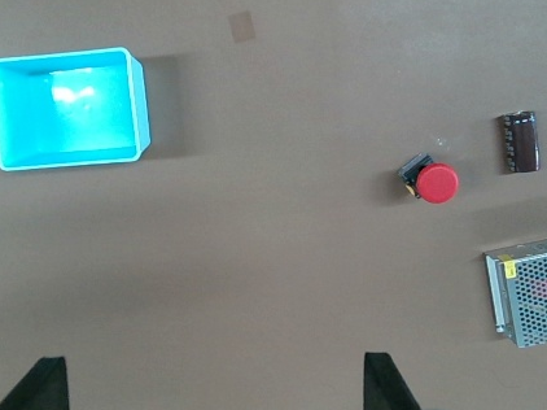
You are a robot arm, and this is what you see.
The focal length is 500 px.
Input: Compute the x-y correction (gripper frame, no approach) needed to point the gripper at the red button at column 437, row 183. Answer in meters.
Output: It's 0.188 m to the right and 0.028 m up in the gripper's frame.
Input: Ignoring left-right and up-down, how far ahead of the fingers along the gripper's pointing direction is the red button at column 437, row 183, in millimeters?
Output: 318 mm in the pointing direction.
